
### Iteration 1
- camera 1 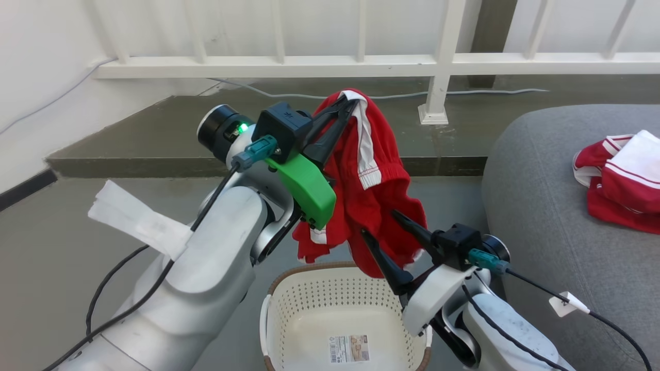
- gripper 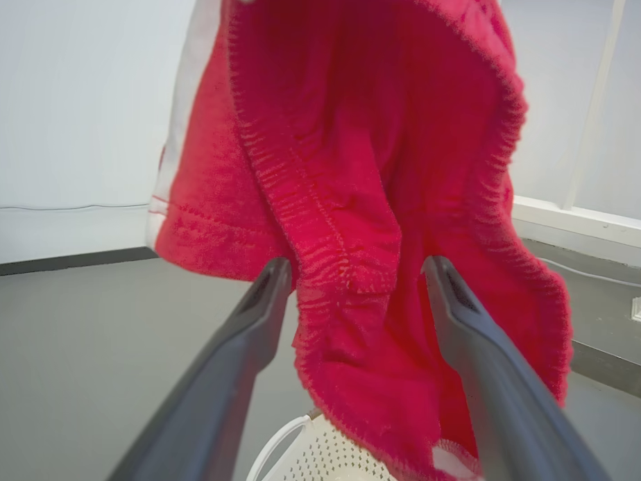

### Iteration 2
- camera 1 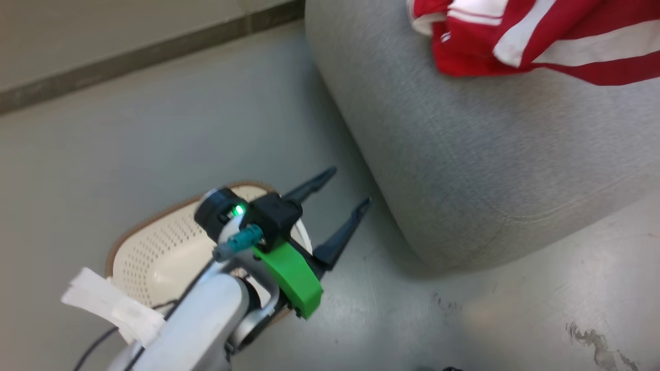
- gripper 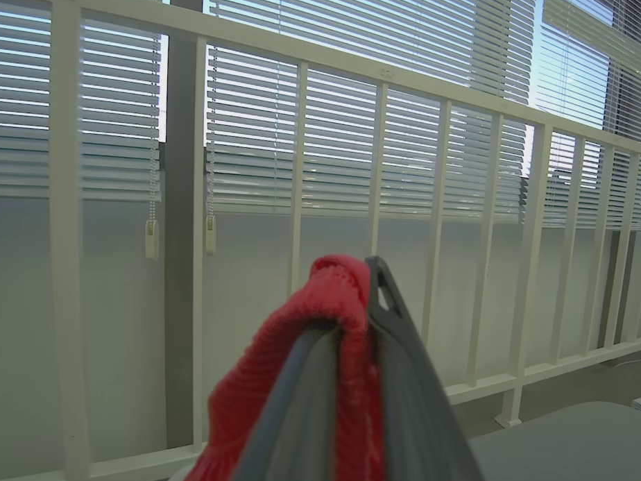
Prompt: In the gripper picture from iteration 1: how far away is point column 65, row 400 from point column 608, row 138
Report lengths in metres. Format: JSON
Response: {"estimate_m": 1.255}

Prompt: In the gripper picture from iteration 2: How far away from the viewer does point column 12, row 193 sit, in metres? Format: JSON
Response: {"estimate_m": 0.551}

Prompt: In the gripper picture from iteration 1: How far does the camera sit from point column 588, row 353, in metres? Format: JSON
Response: {"estimate_m": 0.573}

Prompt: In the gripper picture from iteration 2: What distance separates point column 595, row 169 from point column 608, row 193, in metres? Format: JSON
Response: {"estimate_m": 0.107}

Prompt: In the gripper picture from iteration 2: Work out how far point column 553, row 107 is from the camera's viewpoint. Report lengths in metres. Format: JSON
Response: {"estimate_m": 0.977}

